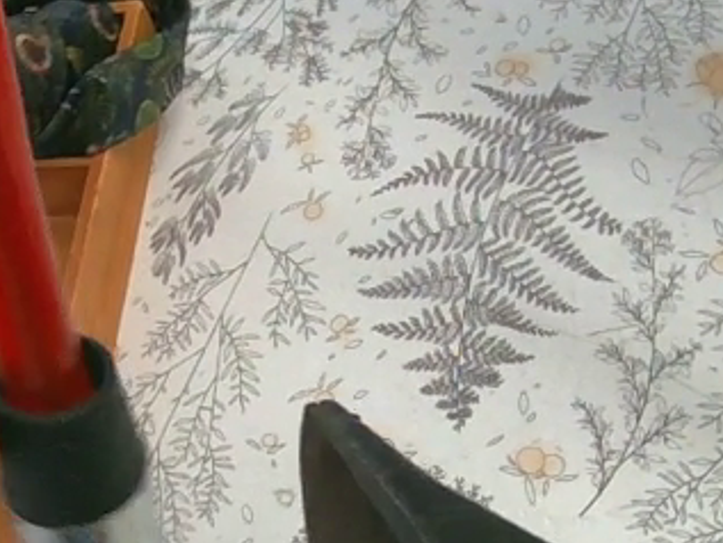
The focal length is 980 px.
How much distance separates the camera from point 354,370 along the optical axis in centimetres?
39.8

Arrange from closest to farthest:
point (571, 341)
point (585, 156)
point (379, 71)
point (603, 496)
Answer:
point (603, 496) → point (571, 341) → point (585, 156) → point (379, 71)

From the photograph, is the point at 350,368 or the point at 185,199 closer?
the point at 350,368

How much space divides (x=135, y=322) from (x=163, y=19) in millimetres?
146

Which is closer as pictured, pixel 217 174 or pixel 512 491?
pixel 512 491

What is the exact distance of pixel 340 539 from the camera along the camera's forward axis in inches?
4.72

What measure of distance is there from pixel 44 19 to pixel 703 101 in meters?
0.28

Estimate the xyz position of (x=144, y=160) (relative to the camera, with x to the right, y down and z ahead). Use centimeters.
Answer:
(-10.1, -5.1, 44.8)

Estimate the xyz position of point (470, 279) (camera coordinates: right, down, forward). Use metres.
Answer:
(0.041, 0.003, 0.411)

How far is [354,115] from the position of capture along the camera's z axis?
455 millimetres

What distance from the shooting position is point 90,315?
0.39 meters

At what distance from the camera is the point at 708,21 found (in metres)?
0.45

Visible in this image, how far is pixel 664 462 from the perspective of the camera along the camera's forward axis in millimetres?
369

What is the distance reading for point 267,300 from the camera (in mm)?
418

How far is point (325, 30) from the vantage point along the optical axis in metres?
0.48

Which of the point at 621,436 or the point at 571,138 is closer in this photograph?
the point at 621,436

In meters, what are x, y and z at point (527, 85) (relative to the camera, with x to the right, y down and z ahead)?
(0.069, -0.080, 0.450)

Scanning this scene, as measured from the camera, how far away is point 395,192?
0.43 metres

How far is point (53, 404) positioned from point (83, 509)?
0.02 metres

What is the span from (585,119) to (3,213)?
35.5 cm

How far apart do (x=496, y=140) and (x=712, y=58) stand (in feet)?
0.30

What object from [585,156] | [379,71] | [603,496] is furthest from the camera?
[379,71]

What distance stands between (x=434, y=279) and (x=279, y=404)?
0.266 ft
